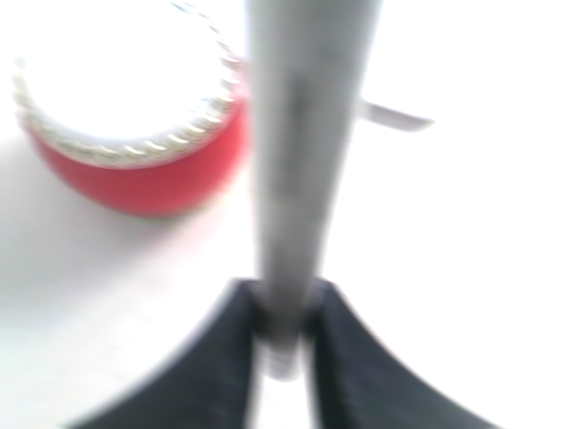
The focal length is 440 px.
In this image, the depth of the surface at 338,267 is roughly 0.33m.
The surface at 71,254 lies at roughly 0.31m from the camera.
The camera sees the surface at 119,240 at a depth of 0.32m.
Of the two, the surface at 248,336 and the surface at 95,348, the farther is the surface at 95,348.
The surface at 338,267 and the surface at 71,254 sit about 0.19m from each other.
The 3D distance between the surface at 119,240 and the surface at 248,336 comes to 0.25m.
